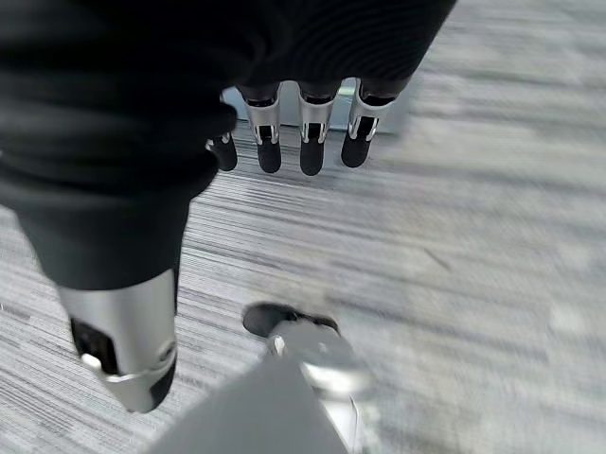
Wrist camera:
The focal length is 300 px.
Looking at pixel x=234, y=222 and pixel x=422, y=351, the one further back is pixel x=234, y=222.
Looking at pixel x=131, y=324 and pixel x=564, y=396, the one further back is pixel x=564, y=396.
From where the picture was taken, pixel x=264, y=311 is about 58.6 centimeters away.
